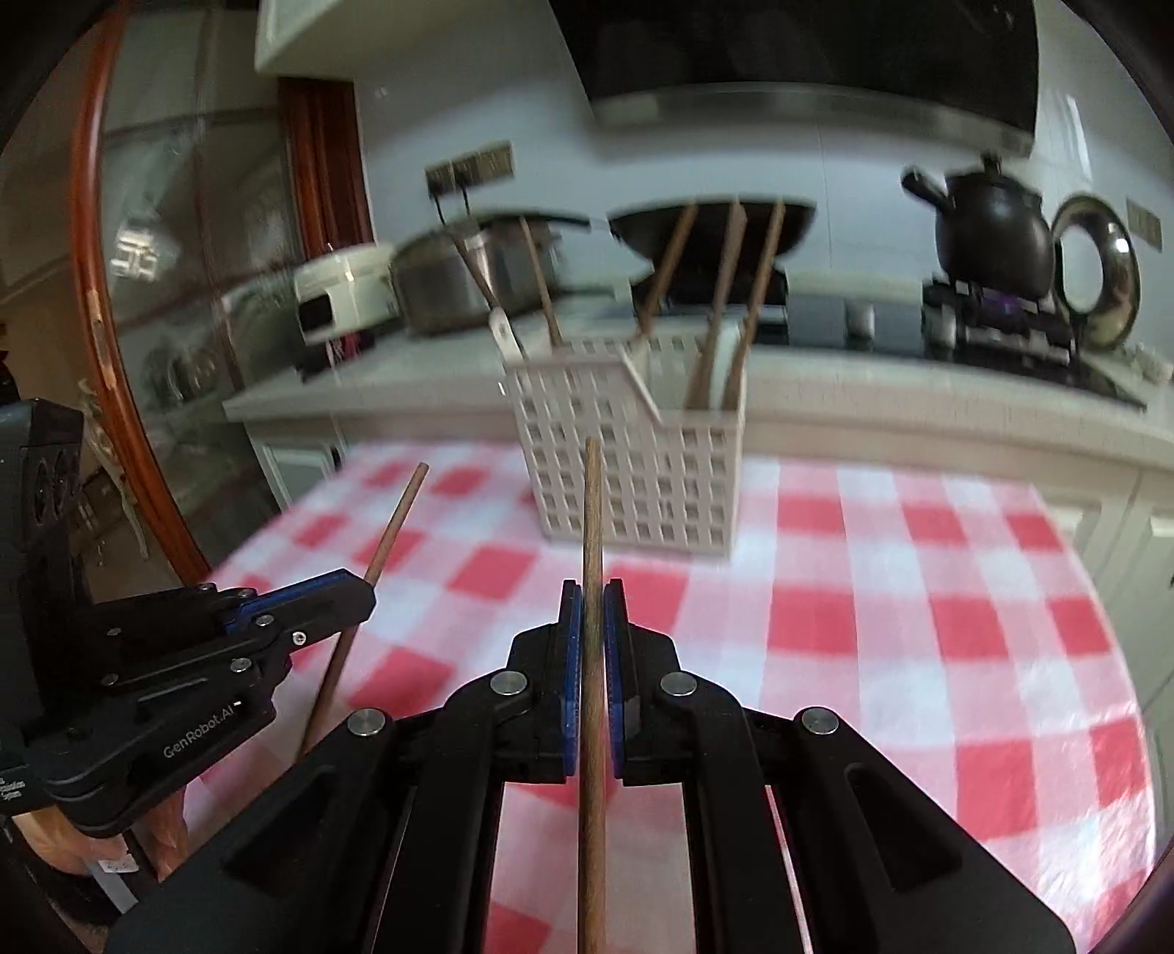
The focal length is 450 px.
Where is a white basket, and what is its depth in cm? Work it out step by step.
Position in the image: (670, 465)
Edges: (520, 439), (741, 446)
Apparent size = √((741 − 520)² + (446 − 439)²) = 221 px
True size ≈ 14.2 cm
Depth = focal length × true size ÷ apparent size = 450 × 14.2 ÷ 221 = 28.9 cm
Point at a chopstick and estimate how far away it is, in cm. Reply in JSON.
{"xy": [735, 372], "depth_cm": 27.5}
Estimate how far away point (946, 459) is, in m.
0.330
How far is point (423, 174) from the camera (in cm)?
91.1
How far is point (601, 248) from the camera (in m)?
0.894
